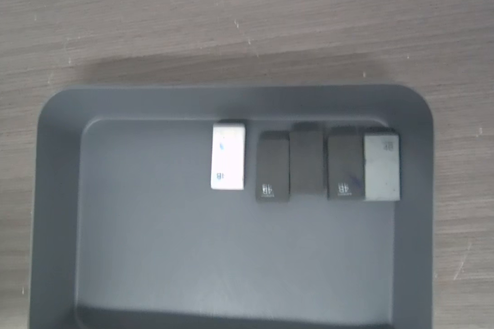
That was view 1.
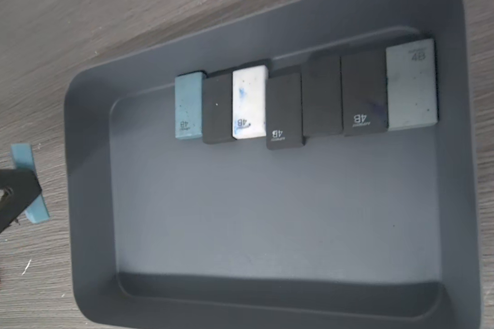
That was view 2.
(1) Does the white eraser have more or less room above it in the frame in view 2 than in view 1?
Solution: less
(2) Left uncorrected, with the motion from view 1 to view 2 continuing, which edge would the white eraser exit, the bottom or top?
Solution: top
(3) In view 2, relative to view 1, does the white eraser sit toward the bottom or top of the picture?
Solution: top
